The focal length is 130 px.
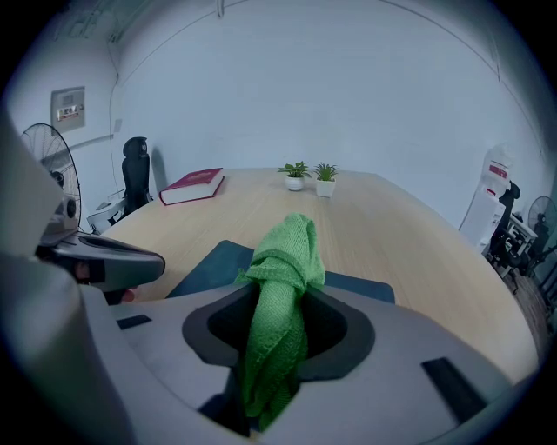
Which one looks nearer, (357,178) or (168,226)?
(168,226)

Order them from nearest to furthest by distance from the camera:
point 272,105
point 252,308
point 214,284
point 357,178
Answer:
point 252,308, point 214,284, point 357,178, point 272,105

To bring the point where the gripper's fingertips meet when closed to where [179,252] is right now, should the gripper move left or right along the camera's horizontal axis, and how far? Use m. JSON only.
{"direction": "left", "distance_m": 0.155}

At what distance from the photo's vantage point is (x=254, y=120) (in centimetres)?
71.0

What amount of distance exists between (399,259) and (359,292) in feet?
0.386

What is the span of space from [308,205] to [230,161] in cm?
80.5

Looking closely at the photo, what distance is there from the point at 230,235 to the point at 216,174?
0.322m

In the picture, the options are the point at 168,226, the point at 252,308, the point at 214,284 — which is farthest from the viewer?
the point at 168,226

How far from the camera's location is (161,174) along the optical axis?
1.068 metres

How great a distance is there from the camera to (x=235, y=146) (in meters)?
0.815

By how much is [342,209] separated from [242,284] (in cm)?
27.9

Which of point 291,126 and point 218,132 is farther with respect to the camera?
point 218,132

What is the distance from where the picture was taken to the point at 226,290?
0.077 m

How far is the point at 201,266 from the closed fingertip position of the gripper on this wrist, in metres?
0.091

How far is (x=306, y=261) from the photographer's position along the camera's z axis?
96mm

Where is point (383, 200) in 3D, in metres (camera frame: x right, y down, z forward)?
(0.315, -0.057, 0.343)

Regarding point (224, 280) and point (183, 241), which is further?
point (183, 241)

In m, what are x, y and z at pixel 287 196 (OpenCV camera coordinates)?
(0.020, -0.061, 0.362)

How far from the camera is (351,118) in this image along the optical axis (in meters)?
0.598

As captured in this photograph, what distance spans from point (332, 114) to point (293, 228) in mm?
843

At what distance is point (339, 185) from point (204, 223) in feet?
1.484

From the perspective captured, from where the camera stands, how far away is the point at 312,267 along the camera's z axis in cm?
10.3

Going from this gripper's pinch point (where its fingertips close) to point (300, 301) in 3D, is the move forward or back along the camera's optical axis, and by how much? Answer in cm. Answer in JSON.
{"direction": "back", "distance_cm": 2.2}

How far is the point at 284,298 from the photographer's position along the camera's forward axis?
7.3cm

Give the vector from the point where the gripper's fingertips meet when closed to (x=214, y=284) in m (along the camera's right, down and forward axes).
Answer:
(-0.060, 0.014, 0.010)

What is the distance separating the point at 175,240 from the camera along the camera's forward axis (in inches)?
7.98

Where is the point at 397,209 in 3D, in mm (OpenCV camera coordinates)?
(323, -27, 294)
